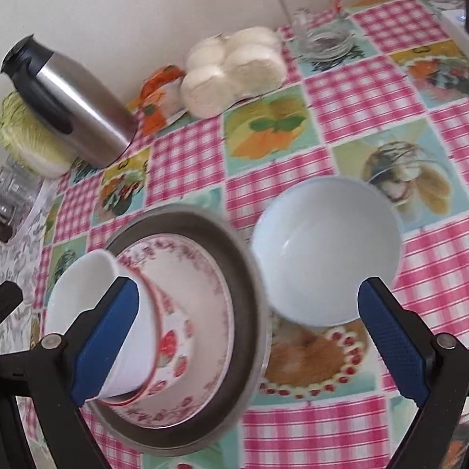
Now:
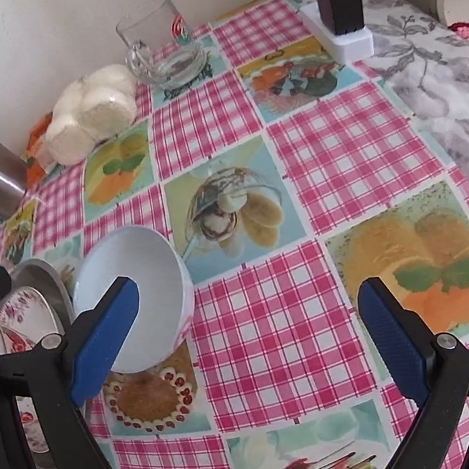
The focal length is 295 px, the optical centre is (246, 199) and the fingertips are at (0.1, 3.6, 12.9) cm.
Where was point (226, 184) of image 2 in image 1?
[399, 155]
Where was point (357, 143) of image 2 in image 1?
out of view
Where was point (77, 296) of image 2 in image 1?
[256, 243]
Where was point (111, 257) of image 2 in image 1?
[303, 207]
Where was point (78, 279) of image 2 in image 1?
[257, 227]
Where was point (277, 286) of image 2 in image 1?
[451, 249]
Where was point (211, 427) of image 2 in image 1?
[376, 387]
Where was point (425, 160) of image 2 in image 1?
out of view
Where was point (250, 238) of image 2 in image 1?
[425, 205]
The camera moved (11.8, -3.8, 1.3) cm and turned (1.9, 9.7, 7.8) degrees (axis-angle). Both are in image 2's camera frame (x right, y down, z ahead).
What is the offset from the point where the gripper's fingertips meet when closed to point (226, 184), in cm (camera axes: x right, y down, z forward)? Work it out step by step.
In image 1: (399, 155)
Lens distortion: too large to triangulate
Depth ≈ 27.3 cm
Right of the camera = (x - centre x) * depth / focal length = (226 - 246) * 27.3 / 295 = -1.9 cm
Down from the camera = (y - centre y) * depth / focal length = (184 - 199) * 27.3 / 295 = -1.4 cm
From the fingertips = (right, down, depth) - fingertips = (-1.9, -1.4, 27.3) - (0.1, 3.6, 12.9) = (-2.0, -5.0, 14.4) cm
If I closed now, would that point be between the fingertips? no
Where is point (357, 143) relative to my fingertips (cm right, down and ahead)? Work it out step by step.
In image 1: out of view, so can't triangulate
Depth ≈ 24.3 cm
Right of the camera ≈ 9.7 cm
Down from the camera ≈ -5.0 cm
From the fingertips = (right, down, depth) - fingertips = (9.7, -5.0, 24.3) - (0.1, 3.6, 12.9) = (9.6, -8.6, 11.4) cm
If I closed now, would that point be between the fingertips? no
